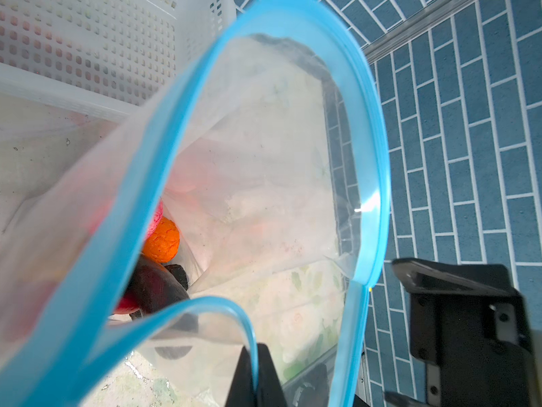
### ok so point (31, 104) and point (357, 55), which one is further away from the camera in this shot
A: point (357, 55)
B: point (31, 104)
B

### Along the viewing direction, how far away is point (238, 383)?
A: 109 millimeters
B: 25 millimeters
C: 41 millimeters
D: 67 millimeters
D

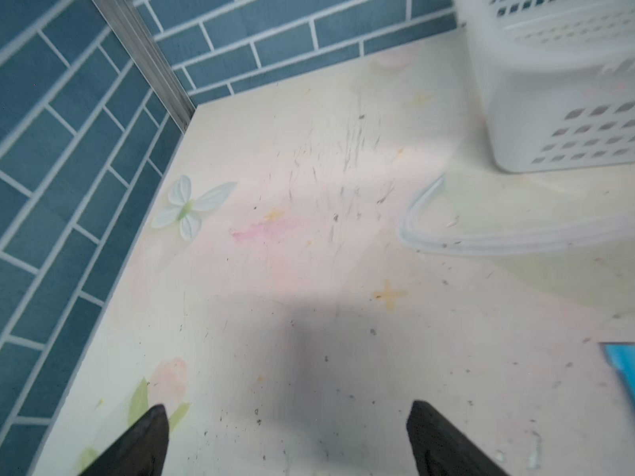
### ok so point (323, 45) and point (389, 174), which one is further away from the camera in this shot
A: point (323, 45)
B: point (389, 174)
A

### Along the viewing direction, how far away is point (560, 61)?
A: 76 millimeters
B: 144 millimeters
B

